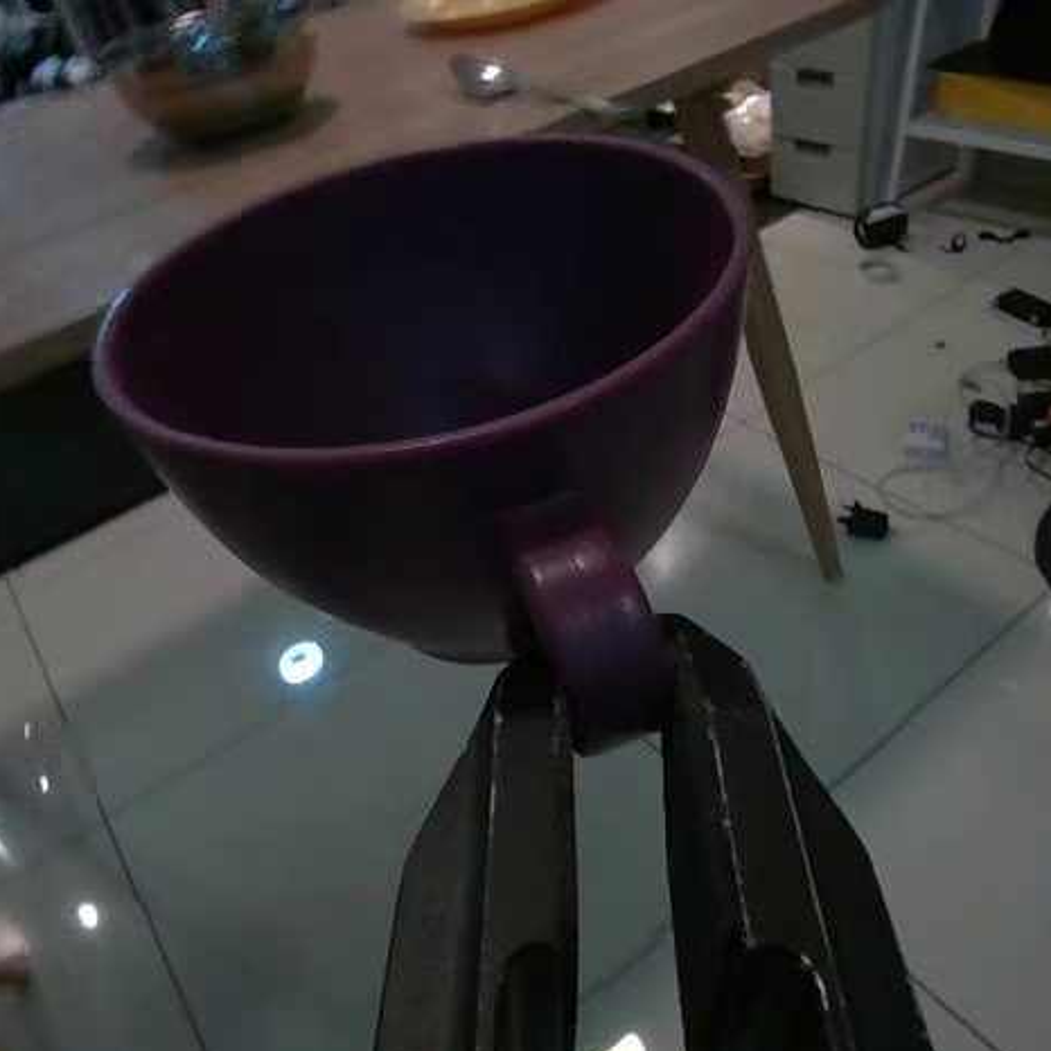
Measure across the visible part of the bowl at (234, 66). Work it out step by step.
Physical span ≈ 14.0 cm
Opposite edges: (121, 99), (314, 44)
Span in the image = √((314 − 121)² + (99 − 44)²) = 201 px
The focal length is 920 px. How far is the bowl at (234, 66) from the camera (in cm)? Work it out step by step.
Depth = focal length × physical span / span in the image = 920 × 14.0 / 201 = 64.1 cm
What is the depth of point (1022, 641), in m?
1.047
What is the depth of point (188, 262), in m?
0.145
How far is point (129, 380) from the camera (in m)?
0.124
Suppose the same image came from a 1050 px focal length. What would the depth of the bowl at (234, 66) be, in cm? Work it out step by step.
Depth = focal length × physical span / span in the image = 1050 × 14.0 / 201 = 73.1 cm
